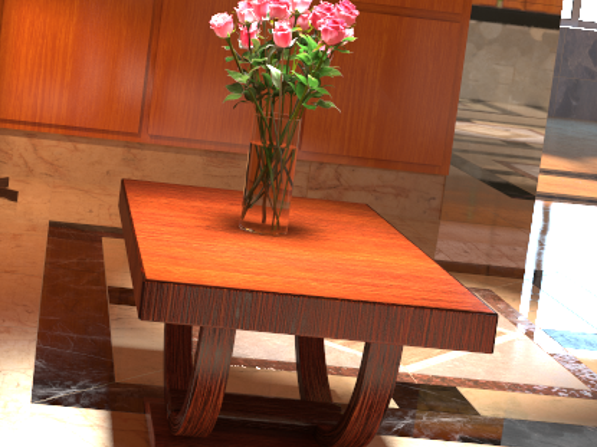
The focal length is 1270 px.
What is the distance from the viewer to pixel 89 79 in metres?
6.39

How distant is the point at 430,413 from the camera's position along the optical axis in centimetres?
372

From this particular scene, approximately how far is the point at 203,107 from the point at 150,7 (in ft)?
1.90

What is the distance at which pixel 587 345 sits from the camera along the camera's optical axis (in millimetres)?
4723

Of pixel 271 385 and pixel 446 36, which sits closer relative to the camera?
pixel 271 385

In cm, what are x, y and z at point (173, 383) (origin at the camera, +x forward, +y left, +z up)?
(331, 32, -41)

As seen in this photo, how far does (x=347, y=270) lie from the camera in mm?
2861

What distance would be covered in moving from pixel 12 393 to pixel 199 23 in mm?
3412

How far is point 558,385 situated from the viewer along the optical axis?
417 centimetres

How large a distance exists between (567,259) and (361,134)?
47.1 inches

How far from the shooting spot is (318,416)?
322 centimetres

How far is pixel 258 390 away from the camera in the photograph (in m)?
3.68

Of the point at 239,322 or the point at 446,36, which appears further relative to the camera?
the point at 446,36

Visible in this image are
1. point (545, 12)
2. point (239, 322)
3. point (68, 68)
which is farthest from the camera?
point (545, 12)

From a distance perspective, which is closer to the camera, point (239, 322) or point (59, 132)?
point (239, 322)

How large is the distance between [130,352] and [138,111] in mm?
2809

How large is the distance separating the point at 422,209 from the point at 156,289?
14.6 feet

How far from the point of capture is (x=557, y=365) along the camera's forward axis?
4400 millimetres

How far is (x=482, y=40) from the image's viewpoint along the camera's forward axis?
6736 millimetres

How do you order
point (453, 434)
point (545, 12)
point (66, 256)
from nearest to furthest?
1. point (453, 434)
2. point (66, 256)
3. point (545, 12)

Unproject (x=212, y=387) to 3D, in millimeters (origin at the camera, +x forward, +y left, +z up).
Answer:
(2792, 187, -349)

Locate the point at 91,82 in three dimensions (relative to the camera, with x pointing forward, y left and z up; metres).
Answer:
(6.39, 1.05, 0.71)

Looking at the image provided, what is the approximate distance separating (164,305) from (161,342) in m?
1.47
